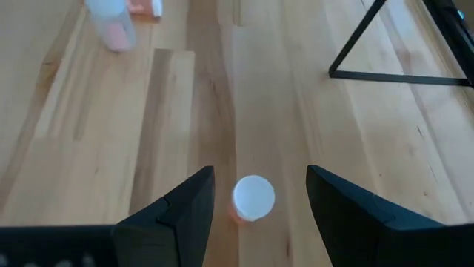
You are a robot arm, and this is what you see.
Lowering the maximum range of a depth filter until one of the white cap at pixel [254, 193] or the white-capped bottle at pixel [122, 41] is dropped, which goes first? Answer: the white-capped bottle
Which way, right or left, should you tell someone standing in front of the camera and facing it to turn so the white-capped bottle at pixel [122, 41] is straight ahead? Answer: right
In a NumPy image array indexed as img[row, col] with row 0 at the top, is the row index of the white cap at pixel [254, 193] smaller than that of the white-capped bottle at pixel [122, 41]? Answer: no
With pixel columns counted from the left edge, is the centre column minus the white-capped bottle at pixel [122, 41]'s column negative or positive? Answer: positive
